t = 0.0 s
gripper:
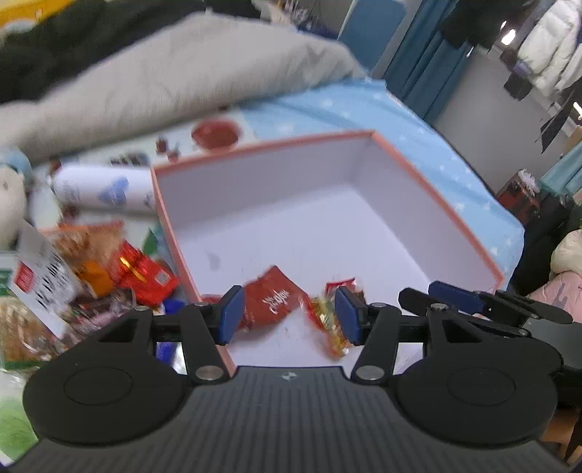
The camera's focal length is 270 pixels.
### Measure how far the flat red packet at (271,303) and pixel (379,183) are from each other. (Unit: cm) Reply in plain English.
Measured point to point, the flat red packet at (271,303) and pixel (379,183) are 26.4 cm apart.

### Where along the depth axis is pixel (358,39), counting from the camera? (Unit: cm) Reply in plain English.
Seen from the camera, pixel (358,39) lies at a depth of 142.0 cm.

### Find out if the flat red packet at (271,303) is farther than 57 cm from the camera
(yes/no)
No

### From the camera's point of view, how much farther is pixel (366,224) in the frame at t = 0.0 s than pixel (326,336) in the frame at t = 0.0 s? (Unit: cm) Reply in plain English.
Along the viewing axis, pixel (366,224) in the frame at t = 0.0 s lies beyond pixel (326,336) in the frame at t = 0.0 s by 12.8 cm.

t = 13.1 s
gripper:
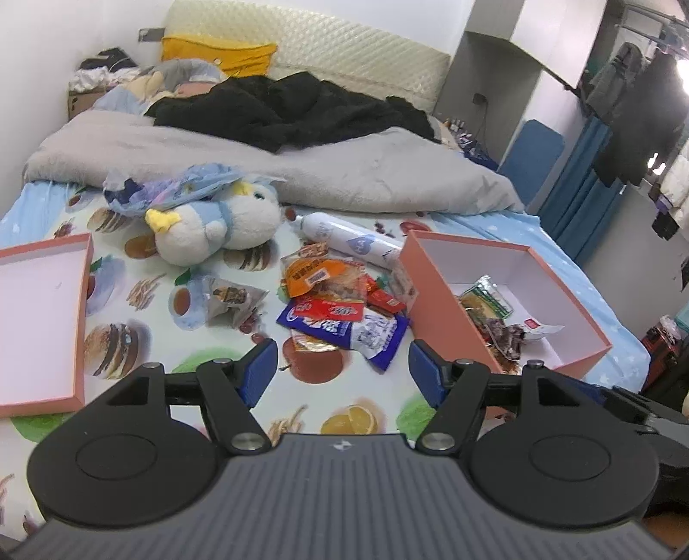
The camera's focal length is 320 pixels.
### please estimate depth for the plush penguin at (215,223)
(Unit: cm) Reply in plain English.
In camera coordinates, the plush penguin at (215,223) has a depth of 45.7 cm.

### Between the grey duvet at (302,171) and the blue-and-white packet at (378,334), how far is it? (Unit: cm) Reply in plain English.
In the real scene, the blue-and-white packet at (378,334) and the grey duvet at (302,171) are separated by 40.5 cm, point to point.

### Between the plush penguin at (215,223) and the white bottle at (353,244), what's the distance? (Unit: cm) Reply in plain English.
The segment joining the plush penguin at (215,223) and the white bottle at (353,244) has a length of 25.6 cm.

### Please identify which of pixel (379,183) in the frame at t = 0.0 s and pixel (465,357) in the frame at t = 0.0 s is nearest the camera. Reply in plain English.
Pixel (379,183) in the frame at t = 0.0 s and pixel (465,357) in the frame at t = 0.0 s differ in depth, and the closer of them is pixel (465,357) in the frame at t = 0.0 s.

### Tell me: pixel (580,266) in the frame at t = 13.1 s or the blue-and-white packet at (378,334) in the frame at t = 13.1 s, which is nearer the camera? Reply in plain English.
Of the two, pixel (580,266) in the frame at t = 13.1 s and the blue-and-white packet at (378,334) in the frame at t = 13.1 s, the one nearest the camera is the blue-and-white packet at (378,334) in the frame at t = 13.1 s.

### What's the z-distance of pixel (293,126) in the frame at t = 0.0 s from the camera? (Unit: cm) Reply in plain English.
Pixel (293,126) in the frame at t = 0.0 s sits 53.8 cm from the camera.

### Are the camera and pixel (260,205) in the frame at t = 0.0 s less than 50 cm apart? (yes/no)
Yes

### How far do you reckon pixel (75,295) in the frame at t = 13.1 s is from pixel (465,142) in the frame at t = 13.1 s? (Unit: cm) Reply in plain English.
The distance from pixel (75,295) in the frame at t = 13.1 s to pixel (465,142) in the frame at t = 13.1 s is 232.5 cm.

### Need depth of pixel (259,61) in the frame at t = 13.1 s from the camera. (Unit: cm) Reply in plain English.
Along the camera's viewing axis, pixel (259,61) in the frame at t = 13.1 s is 145.2 cm out.

